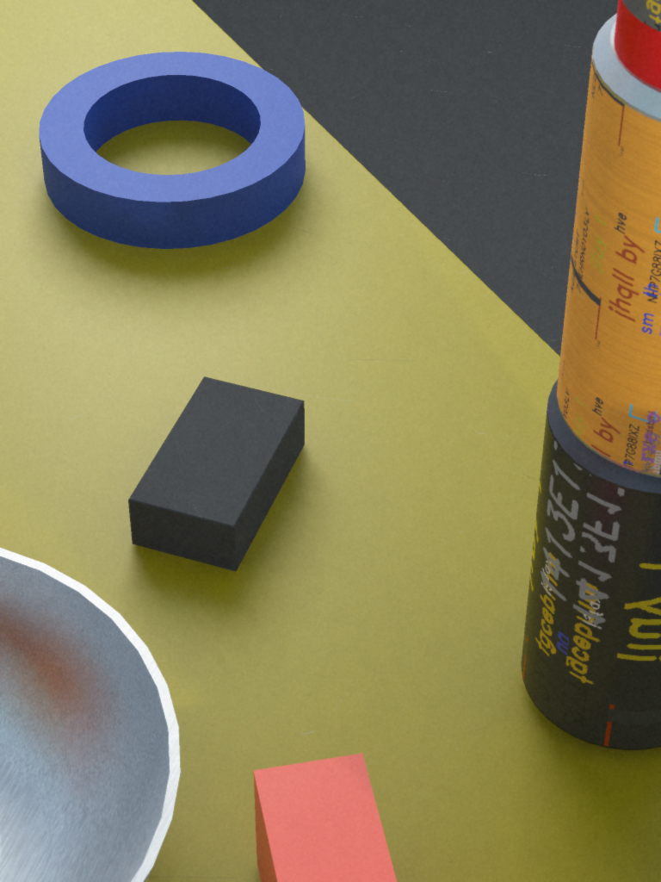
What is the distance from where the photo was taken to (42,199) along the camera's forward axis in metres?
0.864

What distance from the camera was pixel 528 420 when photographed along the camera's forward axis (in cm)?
76.2

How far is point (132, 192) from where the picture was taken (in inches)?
32.58

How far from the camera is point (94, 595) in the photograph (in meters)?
0.631

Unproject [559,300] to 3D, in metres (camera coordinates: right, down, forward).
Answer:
(0.249, -0.153, 2.191)

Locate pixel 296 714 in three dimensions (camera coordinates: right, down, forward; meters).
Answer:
(-0.011, 0.089, 0.657)

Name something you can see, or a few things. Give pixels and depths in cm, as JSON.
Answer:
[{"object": "block", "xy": [218, 474], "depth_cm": 70.7}]

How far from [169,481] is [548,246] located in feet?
5.254

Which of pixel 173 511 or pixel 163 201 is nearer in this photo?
pixel 173 511

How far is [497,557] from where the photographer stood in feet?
2.327

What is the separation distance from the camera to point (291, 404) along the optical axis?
73.4 cm

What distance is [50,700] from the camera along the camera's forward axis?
0.639 metres

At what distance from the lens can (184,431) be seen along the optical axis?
72.4cm

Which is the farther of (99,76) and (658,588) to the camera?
(99,76)

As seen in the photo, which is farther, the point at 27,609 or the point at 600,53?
the point at 27,609

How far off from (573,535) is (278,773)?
0.363 ft

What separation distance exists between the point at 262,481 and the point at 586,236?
21.3cm

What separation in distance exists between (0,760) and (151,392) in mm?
185
